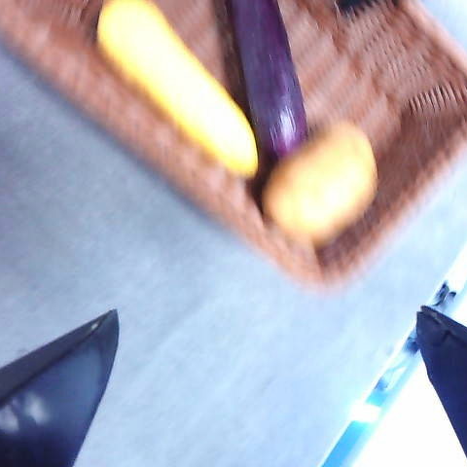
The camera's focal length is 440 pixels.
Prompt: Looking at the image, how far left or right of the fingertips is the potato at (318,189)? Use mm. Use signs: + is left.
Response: -35

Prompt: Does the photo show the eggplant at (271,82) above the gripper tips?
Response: yes

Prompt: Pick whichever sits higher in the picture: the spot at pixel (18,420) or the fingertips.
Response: the fingertips

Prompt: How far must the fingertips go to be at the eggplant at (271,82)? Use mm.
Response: 236

